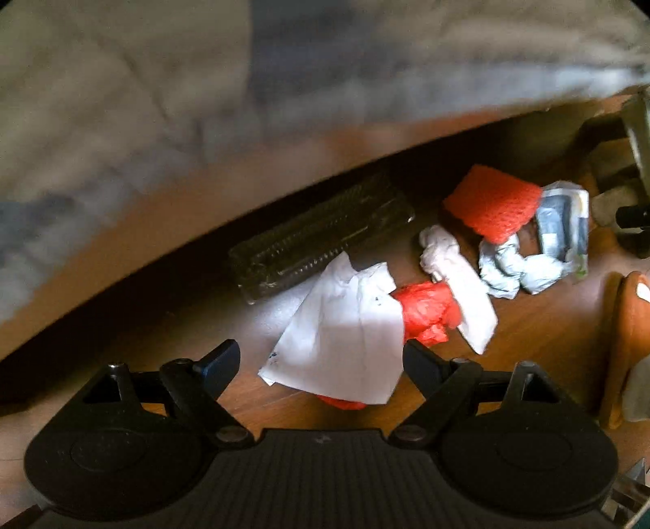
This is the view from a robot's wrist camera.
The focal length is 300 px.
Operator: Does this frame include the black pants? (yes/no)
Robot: No
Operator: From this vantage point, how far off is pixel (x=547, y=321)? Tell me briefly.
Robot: Roughly 294 mm.
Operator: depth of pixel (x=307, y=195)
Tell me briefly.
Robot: Close to 305 mm.
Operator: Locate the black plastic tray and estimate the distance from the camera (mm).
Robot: (x=321, y=236), 302 mm
